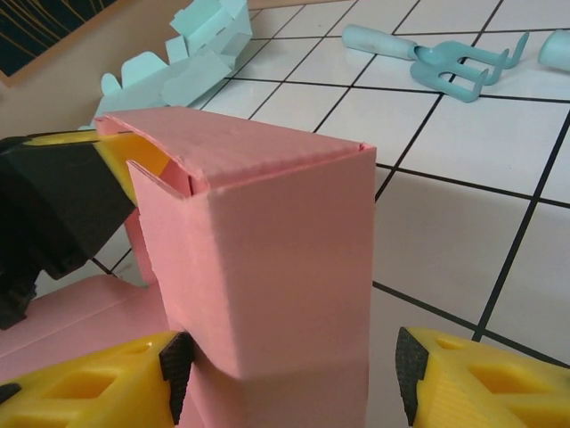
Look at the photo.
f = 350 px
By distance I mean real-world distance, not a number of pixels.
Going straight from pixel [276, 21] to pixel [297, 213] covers 23.6 in.
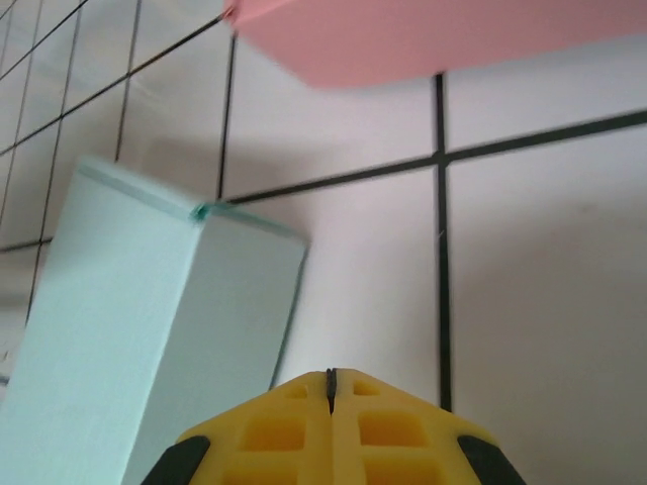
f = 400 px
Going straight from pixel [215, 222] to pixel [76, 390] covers 3.2 in.
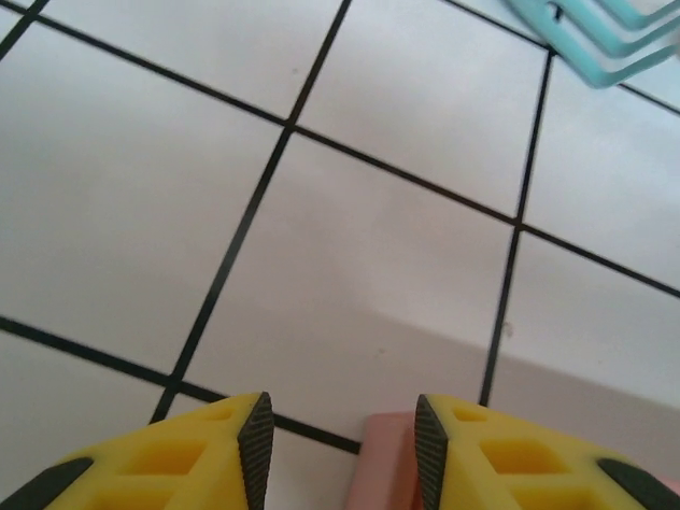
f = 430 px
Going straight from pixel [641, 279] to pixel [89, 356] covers 8.3 in.
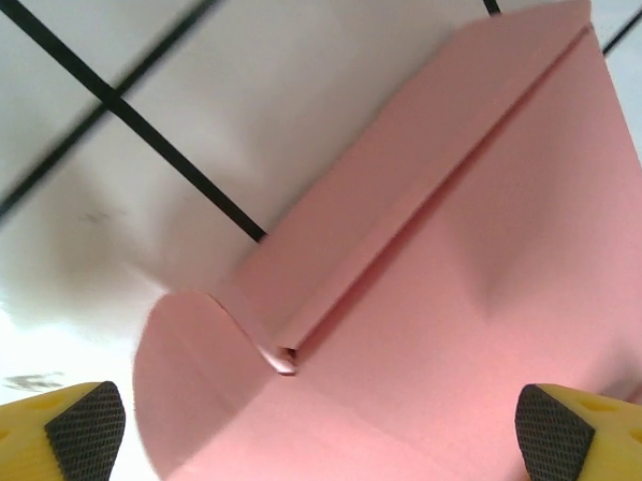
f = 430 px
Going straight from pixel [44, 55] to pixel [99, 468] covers 3.5 in.
